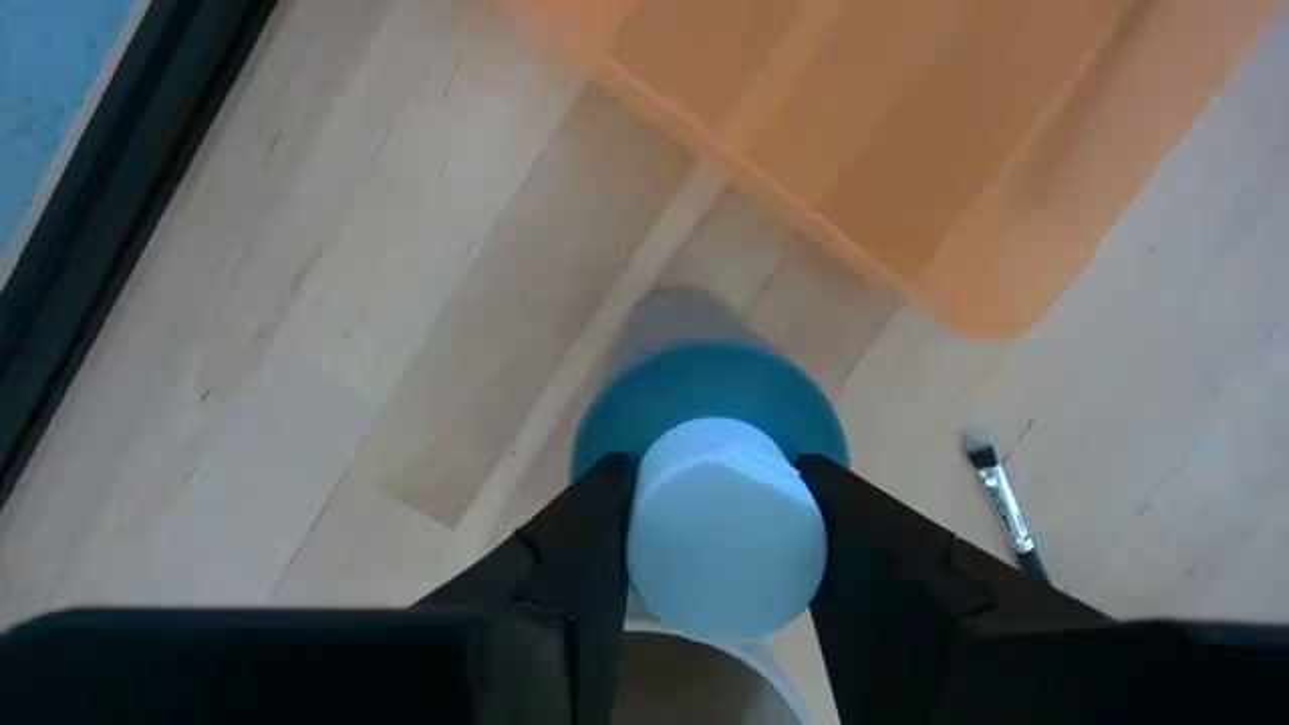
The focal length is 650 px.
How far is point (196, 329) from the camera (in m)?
0.232
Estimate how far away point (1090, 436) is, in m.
0.259
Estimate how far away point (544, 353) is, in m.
0.241
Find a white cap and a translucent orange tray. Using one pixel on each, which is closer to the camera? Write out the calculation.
White cap: at (728, 536), depth: about 8.7 cm
Translucent orange tray: at (951, 129), depth: about 23.2 cm
Depths: 8.7 < 23.2
Closer: white cap
